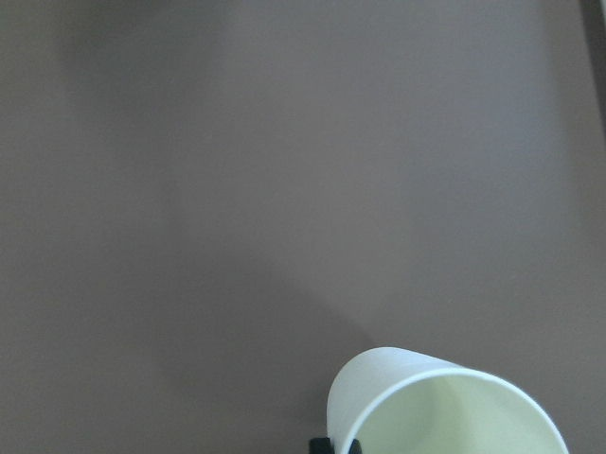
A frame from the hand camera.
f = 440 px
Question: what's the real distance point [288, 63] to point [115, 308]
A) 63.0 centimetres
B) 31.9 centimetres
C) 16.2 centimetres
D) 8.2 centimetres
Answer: C

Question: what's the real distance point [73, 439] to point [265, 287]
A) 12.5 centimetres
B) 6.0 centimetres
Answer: A

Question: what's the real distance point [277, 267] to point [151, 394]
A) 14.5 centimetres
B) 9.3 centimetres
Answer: B

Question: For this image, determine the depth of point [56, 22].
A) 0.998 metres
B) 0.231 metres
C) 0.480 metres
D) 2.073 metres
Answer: B

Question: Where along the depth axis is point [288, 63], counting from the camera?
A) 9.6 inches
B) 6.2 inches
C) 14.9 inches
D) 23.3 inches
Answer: A

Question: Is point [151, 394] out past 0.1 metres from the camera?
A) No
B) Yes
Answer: B

